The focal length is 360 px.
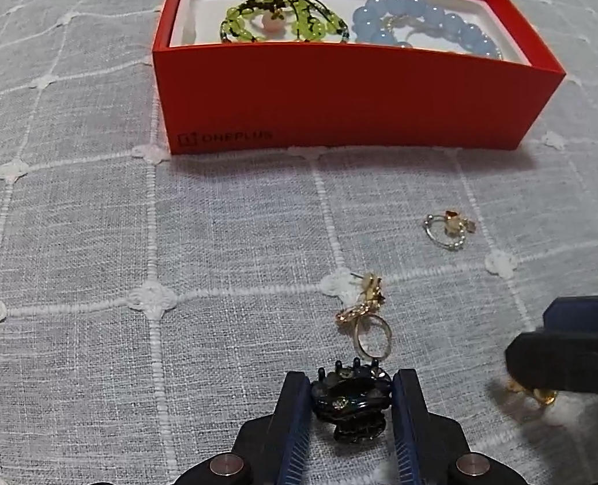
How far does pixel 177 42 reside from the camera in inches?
6.32

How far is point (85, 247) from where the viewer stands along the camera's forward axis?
0.152 meters

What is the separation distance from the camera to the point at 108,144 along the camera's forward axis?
17.9 cm

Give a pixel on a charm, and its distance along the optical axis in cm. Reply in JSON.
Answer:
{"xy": [368, 326], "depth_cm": 14.5}

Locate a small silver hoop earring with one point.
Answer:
(448, 230)

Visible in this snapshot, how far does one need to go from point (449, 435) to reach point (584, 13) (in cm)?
47.4

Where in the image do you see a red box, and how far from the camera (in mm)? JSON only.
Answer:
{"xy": [356, 105], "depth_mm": 171}

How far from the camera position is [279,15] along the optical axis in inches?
6.85

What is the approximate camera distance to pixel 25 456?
111 millimetres

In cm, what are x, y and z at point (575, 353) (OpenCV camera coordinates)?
(7.7, 3.1, 9.8)

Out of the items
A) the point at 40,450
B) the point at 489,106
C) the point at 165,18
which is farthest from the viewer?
the point at 489,106

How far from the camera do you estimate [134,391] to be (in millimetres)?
127

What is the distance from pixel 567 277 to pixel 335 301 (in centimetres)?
10.7

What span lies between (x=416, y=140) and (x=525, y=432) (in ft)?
0.455

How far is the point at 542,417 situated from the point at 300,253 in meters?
0.112

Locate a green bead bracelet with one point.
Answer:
[281, 24]

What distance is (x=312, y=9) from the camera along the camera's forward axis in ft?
0.612

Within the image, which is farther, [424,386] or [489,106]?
[489,106]

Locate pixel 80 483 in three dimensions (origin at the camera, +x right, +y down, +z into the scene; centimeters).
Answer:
(-7.5, 7.6, 10.9)

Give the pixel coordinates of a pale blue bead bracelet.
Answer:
(425, 21)

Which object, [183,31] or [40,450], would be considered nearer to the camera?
[40,450]

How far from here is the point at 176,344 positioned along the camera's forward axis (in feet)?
0.449
